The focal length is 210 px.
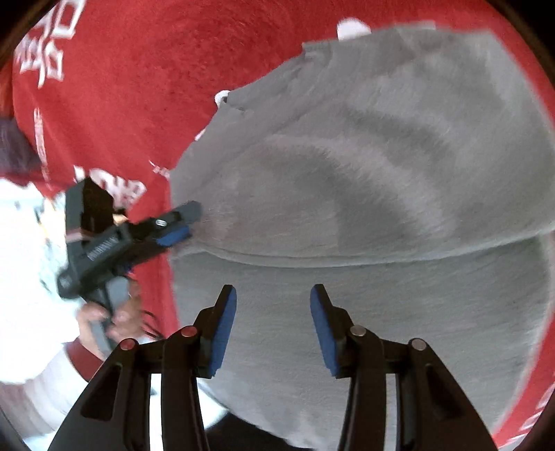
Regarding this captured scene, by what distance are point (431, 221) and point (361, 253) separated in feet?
0.15

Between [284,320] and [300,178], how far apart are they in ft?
0.37

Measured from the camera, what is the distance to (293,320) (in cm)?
15.3

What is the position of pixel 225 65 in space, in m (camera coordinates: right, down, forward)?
(-0.065, -0.224, 0.213)

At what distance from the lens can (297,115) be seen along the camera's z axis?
16.7 centimetres

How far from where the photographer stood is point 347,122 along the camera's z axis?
134 millimetres

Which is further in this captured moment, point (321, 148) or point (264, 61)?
point (264, 61)

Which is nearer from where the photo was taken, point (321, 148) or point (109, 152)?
point (321, 148)

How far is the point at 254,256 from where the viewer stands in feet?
0.61

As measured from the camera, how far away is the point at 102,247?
14.4 cm

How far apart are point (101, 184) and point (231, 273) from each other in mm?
589

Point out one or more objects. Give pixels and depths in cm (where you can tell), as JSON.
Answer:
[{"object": "sweater", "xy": [381, 173], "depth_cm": 11.6}, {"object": "red cloth", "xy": [138, 69]}]

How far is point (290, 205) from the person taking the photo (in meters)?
0.16

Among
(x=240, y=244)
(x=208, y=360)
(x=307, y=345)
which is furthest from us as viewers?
(x=240, y=244)

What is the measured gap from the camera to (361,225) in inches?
4.86

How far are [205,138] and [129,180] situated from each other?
14.61 inches

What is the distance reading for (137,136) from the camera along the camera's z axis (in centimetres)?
33.4

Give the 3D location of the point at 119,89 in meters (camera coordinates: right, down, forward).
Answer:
(-0.250, -0.233, 0.215)
